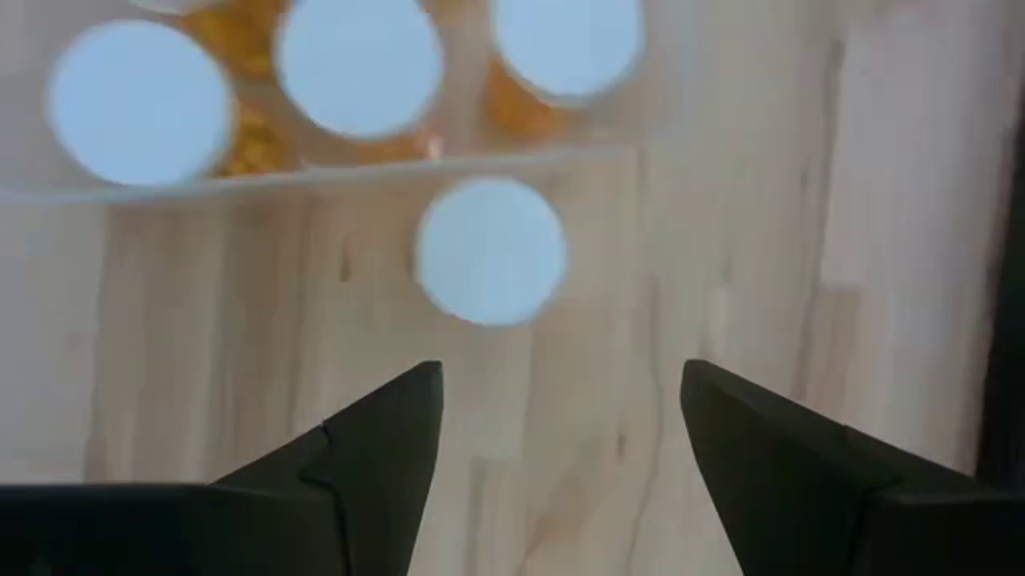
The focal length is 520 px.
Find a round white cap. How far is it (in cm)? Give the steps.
Location: (357, 55)
Endpoints: (277, 69), (442, 69)
Size in the image = 442 - 277 = 165 px
Real size: about 4.5 cm
Depth = focal length * real size / size in the image = 520 * 4.5 / 165 = 14.2 cm
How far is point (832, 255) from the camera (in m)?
0.24
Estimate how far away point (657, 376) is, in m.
0.23
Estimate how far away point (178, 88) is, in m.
0.14
